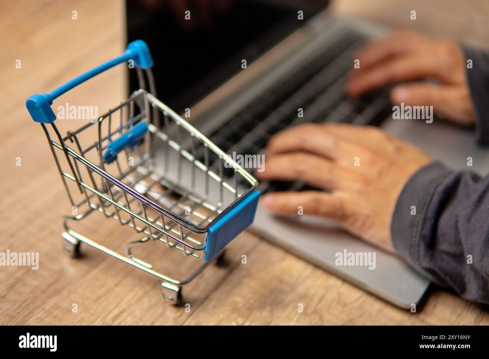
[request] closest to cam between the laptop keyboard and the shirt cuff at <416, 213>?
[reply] shirt cuff
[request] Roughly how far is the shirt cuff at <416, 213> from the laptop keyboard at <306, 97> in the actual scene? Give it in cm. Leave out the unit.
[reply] 21.4
